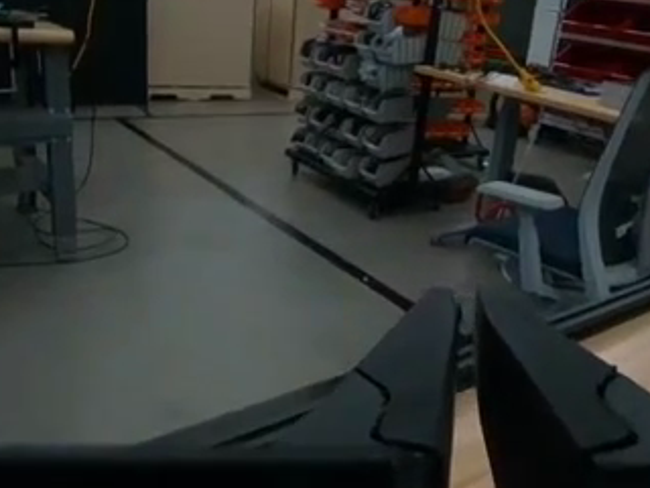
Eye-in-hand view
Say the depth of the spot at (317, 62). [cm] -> It's 341 cm away.
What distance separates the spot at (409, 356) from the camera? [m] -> It's about 0.08 m away.
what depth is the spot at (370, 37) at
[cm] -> It's about 304 cm away.
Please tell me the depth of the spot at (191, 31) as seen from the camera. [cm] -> Its depth is about 482 cm.
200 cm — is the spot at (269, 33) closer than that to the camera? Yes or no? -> no
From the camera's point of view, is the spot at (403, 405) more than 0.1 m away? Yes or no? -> no
